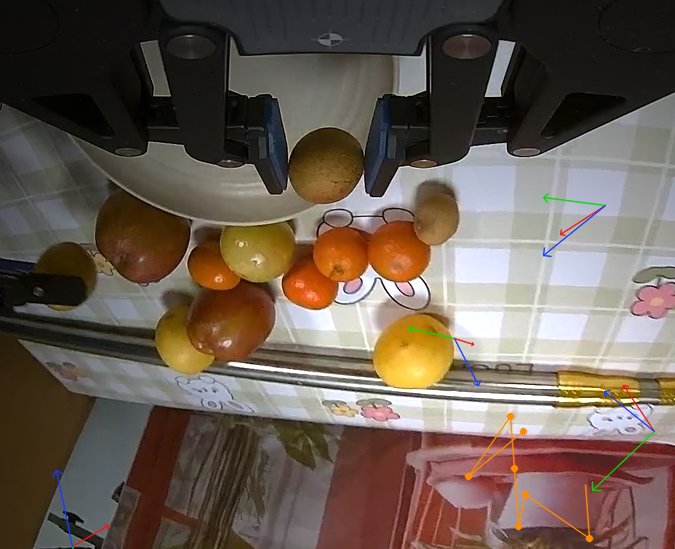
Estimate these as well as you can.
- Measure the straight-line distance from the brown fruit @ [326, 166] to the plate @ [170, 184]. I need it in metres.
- 0.165 m
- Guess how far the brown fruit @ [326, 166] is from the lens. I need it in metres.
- 0.136 m
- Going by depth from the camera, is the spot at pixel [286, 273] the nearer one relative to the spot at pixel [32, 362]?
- Yep
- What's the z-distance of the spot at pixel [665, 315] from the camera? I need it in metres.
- 0.280 m
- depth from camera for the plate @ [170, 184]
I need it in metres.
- 0.268 m
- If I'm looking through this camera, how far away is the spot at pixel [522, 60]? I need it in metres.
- 0.078 m
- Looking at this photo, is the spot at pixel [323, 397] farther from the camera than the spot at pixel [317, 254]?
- Yep
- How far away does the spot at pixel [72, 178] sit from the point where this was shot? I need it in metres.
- 0.299 m
